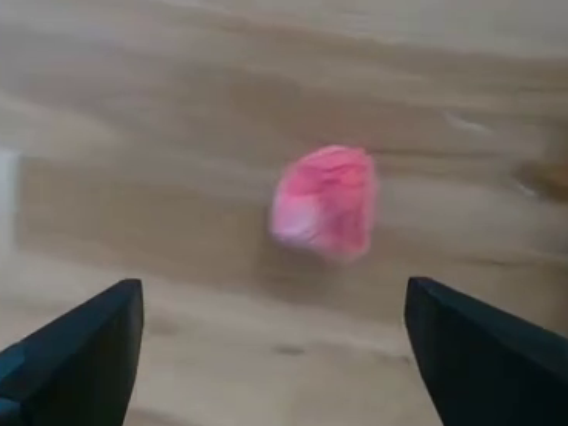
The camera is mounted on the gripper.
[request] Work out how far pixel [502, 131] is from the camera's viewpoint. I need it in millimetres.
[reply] The distance from the camera to pixel [502, 131] is 147 millimetres.
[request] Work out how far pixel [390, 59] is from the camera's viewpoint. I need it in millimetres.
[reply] The distance from the camera to pixel [390, 59] is 140 millimetres.
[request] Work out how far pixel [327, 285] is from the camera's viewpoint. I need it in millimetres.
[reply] The distance from the camera to pixel [327, 285] is 163 millimetres.
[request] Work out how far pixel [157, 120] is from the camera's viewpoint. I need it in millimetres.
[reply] The distance from the camera to pixel [157, 120] is 145 millimetres.
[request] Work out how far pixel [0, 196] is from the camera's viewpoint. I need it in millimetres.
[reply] The distance from the camera to pixel [0, 196] is 151 millimetres.
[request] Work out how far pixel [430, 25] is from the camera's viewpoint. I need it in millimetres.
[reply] The distance from the camera to pixel [430, 25] is 138 millimetres.
